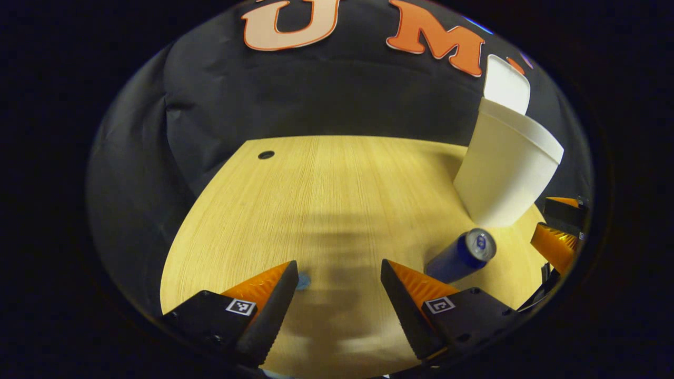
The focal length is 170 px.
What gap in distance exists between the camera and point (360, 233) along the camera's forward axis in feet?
0.83

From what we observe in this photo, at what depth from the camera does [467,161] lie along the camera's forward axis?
286 millimetres

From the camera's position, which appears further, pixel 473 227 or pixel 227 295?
pixel 473 227

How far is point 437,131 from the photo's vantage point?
0.47m

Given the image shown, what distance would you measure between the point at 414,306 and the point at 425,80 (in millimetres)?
543

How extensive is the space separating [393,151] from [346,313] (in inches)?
17.28

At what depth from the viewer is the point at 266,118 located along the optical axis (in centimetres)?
42.7

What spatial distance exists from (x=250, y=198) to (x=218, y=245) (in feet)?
0.41

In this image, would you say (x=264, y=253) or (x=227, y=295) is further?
(x=264, y=253)

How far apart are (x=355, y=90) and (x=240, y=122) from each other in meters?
0.36

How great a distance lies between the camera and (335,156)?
0.42 meters

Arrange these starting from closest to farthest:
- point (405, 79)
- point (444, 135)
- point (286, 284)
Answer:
1. point (286, 284)
2. point (405, 79)
3. point (444, 135)

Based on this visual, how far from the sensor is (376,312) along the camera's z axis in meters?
0.16

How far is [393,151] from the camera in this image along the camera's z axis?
445 mm

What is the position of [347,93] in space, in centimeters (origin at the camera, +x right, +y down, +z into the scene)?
(2.7, -30.5, 38.0)

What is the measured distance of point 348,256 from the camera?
223 mm

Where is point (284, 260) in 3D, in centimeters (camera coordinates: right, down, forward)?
(-7.5, 10.9, 21.4)

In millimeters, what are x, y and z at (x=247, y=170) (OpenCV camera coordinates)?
(-223, -65, 372)

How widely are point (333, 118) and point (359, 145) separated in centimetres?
12.0

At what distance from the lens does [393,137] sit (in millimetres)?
510

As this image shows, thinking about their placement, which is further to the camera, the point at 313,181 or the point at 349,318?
the point at 313,181

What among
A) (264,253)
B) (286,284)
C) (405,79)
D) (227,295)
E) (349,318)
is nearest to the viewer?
(227,295)

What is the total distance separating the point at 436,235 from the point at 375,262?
12.5cm
